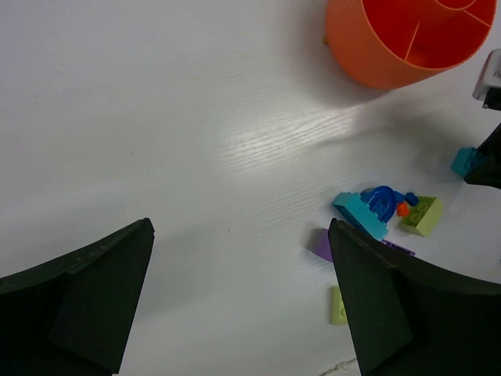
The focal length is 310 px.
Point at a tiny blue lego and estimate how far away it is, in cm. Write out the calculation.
Pixel: (468, 158)
Opposite edges: (459, 150), (473, 169)
Span in the image = √((473 − 459)² + (169 − 150)²) = 24 px
Real span ≈ 3.0 cm
Distance = focal length × real span / span in the image = 310 × 3.0 / 24 = 38.8 cm
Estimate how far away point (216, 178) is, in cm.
34.0
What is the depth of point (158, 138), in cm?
32.6
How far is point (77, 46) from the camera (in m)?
0.308
